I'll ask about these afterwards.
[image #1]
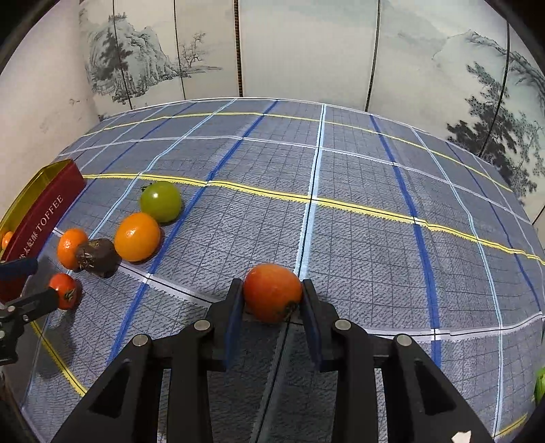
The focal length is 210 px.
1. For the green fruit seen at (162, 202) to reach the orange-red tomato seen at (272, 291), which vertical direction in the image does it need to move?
Down.
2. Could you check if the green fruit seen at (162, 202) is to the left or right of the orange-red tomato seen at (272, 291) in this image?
Left.
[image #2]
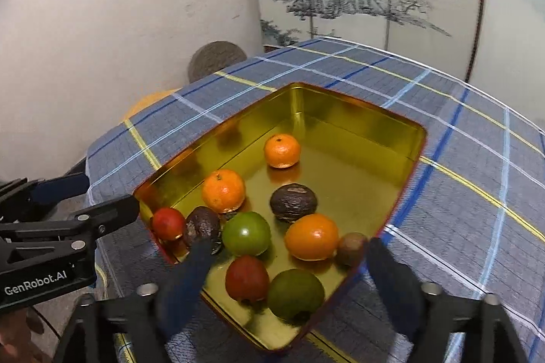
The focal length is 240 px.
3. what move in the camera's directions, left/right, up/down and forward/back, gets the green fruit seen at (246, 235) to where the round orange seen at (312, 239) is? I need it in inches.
Right by 1.8 inches / down by 0.1 inches / back by 0.2 inches.
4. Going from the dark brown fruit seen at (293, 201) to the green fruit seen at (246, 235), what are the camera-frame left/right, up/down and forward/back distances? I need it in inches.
Left by 1.3 inches / down by 0.8 inches / back by 0.8 inches.
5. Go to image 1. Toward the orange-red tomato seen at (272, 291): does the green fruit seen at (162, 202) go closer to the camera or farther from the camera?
Closer.
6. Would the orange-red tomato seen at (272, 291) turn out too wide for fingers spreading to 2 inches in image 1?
No.
